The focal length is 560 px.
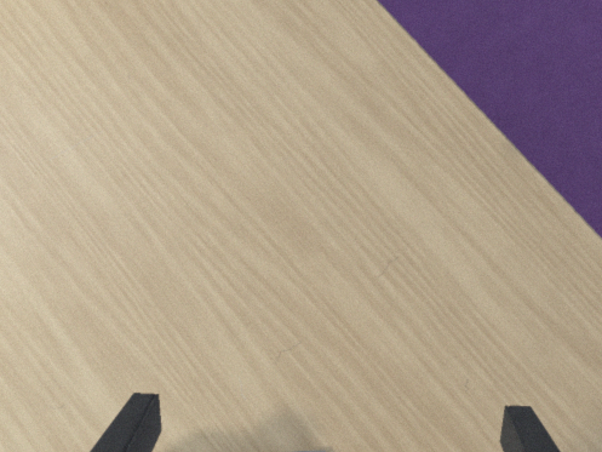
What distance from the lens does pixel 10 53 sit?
1.241 ft

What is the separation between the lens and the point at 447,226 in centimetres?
34.1

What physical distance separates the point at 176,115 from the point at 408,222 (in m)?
0.162

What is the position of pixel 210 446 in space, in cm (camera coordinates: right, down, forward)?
(-5.2, 12.7, 33.1)

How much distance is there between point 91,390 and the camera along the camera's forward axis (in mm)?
341

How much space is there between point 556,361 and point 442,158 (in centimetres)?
13.8

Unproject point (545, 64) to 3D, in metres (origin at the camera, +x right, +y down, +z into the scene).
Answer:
(0.507, -0.334, 1.138)

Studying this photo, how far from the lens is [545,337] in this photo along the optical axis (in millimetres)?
326

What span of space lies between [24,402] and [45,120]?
0.173m

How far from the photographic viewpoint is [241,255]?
0.347 m

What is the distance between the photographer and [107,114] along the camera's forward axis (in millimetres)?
367

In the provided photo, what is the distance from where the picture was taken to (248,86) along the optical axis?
363 millimetres

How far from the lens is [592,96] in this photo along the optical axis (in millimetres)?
1121

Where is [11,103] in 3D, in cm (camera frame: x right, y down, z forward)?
(-18.6, -7.9, 37.3)

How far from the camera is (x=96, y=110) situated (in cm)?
36.8
